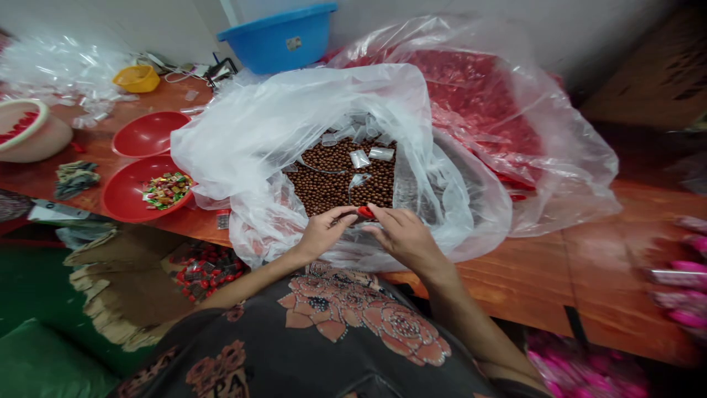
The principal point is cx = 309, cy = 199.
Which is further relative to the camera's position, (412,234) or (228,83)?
(228,83)

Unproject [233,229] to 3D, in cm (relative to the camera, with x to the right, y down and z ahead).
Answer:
(-16.0, 8.5, 36.6)

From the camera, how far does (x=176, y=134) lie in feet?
1.035

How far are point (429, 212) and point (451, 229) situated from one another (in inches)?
2.02

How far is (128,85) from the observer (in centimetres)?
71.2

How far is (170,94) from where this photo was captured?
0.730 meters

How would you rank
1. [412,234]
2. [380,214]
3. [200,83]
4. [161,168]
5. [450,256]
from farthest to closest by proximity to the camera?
[200,83] > [161,168] > [450,256] > [380,214] > [412,234]

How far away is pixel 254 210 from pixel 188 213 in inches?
9.94

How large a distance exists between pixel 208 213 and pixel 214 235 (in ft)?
0.265

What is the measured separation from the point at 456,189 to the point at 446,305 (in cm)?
24.2

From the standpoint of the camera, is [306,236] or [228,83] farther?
[228,83]

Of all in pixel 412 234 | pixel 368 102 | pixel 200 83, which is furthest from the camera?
pixel 200 83

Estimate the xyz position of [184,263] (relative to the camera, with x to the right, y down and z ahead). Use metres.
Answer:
(-0.567, 0.387, 0.785)

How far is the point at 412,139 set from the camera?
0.338 meters

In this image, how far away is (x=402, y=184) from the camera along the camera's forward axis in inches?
15.13

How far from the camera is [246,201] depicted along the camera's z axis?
1.193 ft

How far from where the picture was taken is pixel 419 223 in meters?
0.253

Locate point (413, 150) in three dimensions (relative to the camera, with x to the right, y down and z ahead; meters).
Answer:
(0.203, -0.125, 0.337)

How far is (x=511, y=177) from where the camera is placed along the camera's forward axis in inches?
15.08

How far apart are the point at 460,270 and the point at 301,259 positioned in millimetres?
368

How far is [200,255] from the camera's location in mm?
787

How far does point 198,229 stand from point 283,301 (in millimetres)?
391

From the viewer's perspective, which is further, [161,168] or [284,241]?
[161,168]
